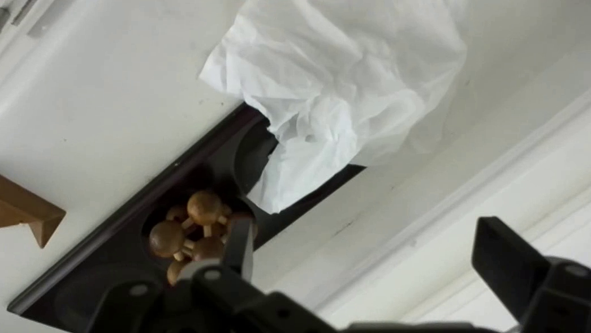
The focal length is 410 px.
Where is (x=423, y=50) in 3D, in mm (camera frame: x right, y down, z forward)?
(85, -77, 281)

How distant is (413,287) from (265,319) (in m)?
0.275

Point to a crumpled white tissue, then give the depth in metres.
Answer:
(353, 61), 0.268 metres

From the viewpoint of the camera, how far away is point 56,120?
24.8cm

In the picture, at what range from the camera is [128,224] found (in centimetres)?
30.1

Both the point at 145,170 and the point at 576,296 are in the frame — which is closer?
the point at 576,296

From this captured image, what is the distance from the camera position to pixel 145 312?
0.096 metres

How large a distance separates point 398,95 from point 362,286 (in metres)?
0.145

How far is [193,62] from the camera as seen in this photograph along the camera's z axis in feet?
0.831

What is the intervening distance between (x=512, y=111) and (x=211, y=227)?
0.277 m

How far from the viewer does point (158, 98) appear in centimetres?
26.0

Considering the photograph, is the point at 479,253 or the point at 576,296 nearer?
the point at 576,296

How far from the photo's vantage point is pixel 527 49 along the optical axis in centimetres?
33.6

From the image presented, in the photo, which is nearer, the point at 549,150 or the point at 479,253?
the point at 479,253

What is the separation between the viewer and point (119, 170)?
281mm

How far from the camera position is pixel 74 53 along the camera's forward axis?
0.751 feet

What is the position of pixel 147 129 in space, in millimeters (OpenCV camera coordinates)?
(-97, -24, 271)

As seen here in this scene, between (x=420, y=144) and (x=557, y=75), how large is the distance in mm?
130

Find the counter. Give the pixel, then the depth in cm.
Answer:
[121,95], 25.1 cm
